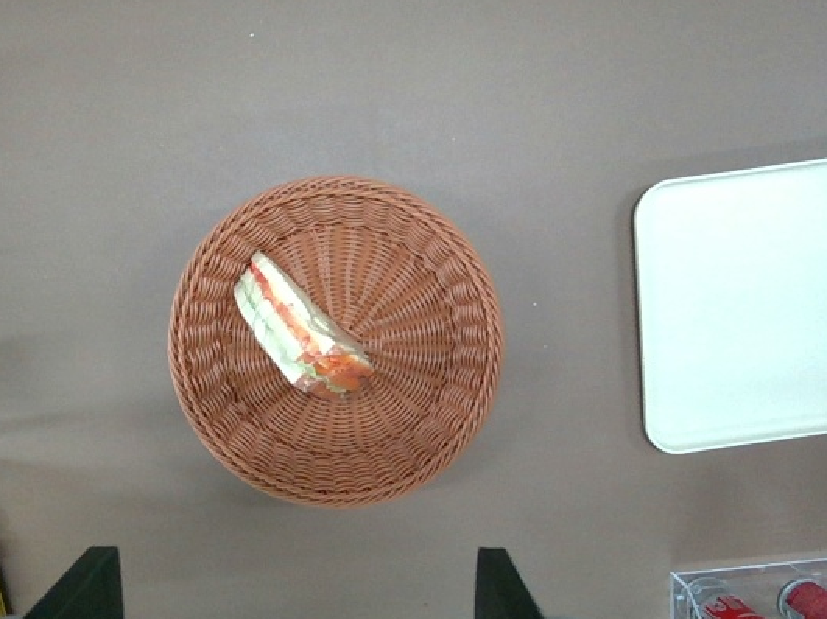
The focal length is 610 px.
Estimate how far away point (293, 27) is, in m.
0.539
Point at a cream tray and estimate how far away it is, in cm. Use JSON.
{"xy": [749, 310], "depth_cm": 58.2}
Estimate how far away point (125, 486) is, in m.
0.610
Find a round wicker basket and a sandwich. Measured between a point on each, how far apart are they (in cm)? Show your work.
Round wicker basket: pixel (220, 403), depth: about 56.6 cm
Sandwich: pixel (302, 328), depth: about 48.9 cm
Offset in the image plane: about 10.6 cm
Depth offset = 56.6 - 48.9 = 7.7 cm
Distance = sqrt(offset in the image plane^2 + depth offset^2) = sqrt(10.6^2 + 7.7^2) = 13.1 cm
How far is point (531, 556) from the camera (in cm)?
62.6
